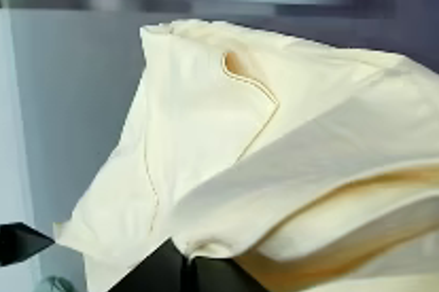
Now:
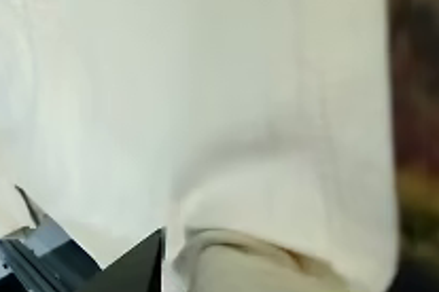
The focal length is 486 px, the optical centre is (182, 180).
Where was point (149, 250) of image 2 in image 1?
on the gripper
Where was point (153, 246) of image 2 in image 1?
on the gripper
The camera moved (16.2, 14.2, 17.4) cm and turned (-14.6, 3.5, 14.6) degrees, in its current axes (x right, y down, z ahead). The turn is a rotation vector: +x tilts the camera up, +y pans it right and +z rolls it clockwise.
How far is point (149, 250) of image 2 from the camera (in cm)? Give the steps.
In image 1: it moves with the camera, so can't triangulate
Depth by eye ≈ 17.6 cm
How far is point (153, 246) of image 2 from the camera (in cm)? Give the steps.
In image 1: it moves with the camera, so can't triangulate
Depth by eye ≈ 18.1 cm
